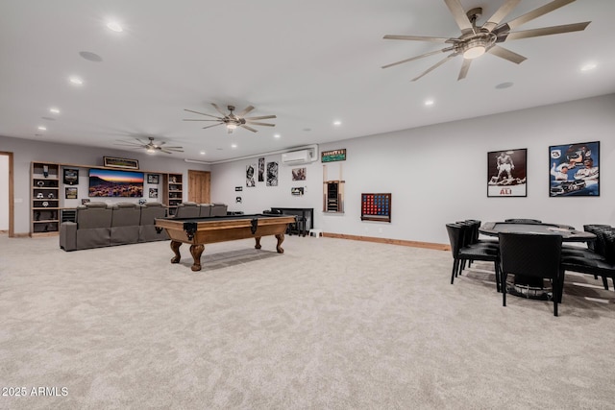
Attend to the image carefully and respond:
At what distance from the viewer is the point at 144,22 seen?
9.13 feet

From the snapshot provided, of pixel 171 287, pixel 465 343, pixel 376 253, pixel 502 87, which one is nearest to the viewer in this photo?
pixel 465 343

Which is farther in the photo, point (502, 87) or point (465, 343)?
point (502, 87)

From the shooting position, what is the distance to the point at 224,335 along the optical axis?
221 centimetres

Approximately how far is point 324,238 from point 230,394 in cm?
661

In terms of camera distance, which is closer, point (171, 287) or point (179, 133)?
point (171, 287)

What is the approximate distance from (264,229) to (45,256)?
14.1 feet

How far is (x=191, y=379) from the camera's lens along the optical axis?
5.44 feet

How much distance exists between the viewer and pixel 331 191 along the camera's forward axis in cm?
829

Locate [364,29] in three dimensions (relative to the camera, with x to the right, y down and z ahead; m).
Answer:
(0.63, -1.94, 2.89)

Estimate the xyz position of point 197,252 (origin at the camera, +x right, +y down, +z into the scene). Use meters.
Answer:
(-1.72, 0.73, 4.10)

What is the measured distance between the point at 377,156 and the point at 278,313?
19.0 feet

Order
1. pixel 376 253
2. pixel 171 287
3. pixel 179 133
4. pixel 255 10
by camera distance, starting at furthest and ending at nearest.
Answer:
pixel 179 133 > pixel 376 253 > pixel 171 287 > pixel 255 10

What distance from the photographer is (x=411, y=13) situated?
105 inches

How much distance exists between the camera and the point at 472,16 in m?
2.68

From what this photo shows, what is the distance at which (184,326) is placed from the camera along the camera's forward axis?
2352 millimetres

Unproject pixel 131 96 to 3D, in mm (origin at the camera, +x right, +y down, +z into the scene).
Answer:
(-3222, -1984, 4797)

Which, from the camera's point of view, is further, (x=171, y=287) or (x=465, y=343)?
(x=171, y=287)

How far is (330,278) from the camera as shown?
12.6 ft

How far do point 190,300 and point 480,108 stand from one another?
613 centimetres

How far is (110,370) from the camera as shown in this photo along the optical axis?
174 centimetres

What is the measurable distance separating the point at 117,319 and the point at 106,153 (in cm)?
968

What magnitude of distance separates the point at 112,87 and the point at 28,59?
1035mm
